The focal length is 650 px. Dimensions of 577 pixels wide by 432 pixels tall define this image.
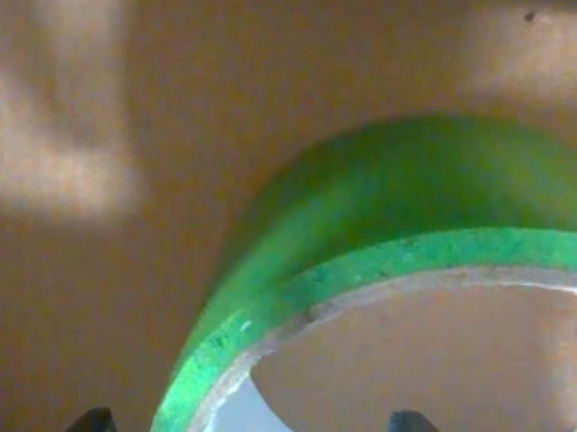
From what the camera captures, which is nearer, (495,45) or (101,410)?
(101,410)

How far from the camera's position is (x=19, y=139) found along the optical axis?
0.122 m

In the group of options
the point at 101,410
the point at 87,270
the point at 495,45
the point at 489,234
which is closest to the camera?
the point at 489,234

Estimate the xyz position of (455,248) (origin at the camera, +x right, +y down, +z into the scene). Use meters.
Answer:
(0.018, 0.003, 0.070)

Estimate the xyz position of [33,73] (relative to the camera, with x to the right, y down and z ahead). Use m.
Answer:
(-0.047, -0.026, 0.117)

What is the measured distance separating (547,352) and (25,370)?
11.0cm

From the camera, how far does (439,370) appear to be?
132 millimetres

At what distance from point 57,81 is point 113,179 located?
0.021 m

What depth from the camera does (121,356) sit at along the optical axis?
0.140 m

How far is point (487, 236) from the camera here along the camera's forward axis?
69 mm

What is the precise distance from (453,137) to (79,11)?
0.067 meters

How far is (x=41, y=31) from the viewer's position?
11.4 centimetres

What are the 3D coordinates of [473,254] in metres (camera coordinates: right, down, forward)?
(0.019, 0.004, 0.070)

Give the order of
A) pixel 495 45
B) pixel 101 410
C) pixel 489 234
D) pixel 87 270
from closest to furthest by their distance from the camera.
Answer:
pixel 489 234
pixel 101 410
pixel 495 45
pixel 87 270

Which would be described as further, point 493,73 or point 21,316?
point 21,316

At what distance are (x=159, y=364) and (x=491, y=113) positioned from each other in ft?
0.276

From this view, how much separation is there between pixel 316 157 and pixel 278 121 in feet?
0.034

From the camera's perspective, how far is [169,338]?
0.137 meters

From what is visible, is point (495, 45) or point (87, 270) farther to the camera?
point (87, 270)

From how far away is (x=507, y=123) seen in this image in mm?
113

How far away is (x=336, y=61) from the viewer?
11.2 cm

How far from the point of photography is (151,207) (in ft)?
0.413

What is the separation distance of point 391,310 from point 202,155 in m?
0.047
